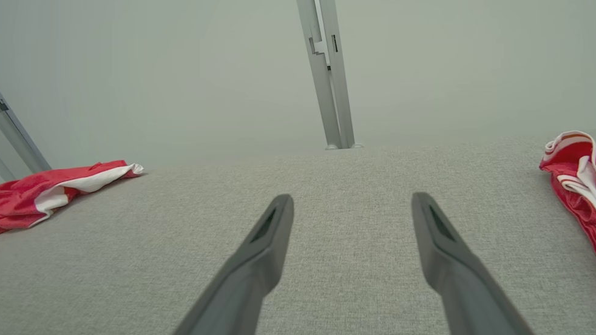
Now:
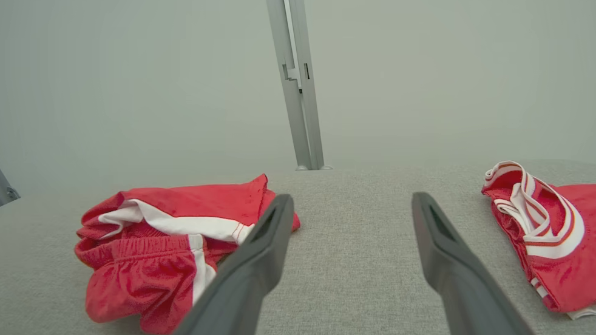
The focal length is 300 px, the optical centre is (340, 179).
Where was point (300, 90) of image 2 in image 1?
[328, 66]
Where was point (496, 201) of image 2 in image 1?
[560, 178]
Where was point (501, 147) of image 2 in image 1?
[548, 118]
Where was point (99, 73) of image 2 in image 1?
[127, 58]
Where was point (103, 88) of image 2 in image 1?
[132, 74]
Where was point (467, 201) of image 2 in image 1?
[523, 178]
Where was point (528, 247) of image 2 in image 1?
out of view
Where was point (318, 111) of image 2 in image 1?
[348, 86]
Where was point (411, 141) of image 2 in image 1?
[448, 114]
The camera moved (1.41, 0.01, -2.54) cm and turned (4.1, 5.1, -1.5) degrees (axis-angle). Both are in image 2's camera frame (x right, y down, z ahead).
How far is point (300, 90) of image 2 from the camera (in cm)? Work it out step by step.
Same point in image 1: (328, 66)
Lens distortion: small
Without the rotation = (328, 66) rotated by (-4.1, -5.1, 1.5) degrees = (304, 89)
Disparity in x = 304 − 300 = 4 px, too small to triangulate
Depth ≈ 73.2 cm
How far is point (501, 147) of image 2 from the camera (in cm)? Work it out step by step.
Same point in image 1: (548, 118)
Lens distortion: small
Without the rotation = (548, 118) rotated by (-4.1, -5.1, 1.5) degrees = (510, 148)
Disparity in x = 510 − 501 = 9 px, too small to triangulate
Depth ≈ 74.5 cm
